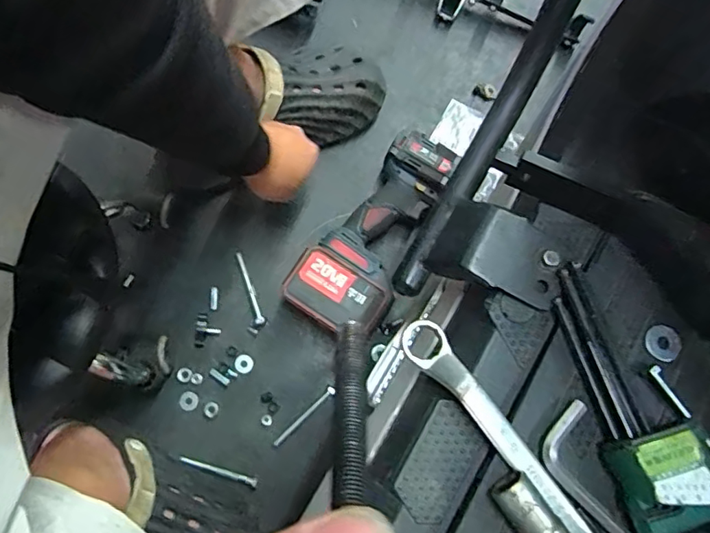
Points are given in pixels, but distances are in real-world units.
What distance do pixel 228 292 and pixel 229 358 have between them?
81 millimetres

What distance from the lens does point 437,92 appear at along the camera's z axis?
2.484 ft

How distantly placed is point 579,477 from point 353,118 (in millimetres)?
511

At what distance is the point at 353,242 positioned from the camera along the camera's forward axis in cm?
64.6

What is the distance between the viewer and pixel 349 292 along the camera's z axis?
24.36 inches

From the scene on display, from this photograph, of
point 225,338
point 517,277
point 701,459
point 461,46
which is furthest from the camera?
point 461,46

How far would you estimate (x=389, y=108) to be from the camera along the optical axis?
751 mm

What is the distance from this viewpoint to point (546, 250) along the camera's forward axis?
0.344 m

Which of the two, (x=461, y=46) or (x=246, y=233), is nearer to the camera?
(x=246, y=233)

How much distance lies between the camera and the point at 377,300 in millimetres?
621

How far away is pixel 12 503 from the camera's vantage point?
0.338m

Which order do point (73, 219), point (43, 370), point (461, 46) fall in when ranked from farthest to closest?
point (461, 46) > point (73, 219) > point (43, 370)

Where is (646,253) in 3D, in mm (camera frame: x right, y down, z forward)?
(184, -8, 346)

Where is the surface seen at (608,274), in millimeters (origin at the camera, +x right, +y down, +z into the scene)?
(159, 5, 344)

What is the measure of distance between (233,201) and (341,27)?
0.959 ft

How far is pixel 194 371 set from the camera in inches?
26.20

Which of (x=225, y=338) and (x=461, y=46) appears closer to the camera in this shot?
(x=225, y=338)

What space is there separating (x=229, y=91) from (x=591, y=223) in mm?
274

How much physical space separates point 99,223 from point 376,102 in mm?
367

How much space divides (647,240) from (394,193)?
0.382 metres

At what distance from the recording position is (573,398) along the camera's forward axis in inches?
12.66

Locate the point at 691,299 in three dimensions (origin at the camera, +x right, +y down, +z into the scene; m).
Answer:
(0.209, 0.021, 0.341)

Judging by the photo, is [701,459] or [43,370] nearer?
[701,459]
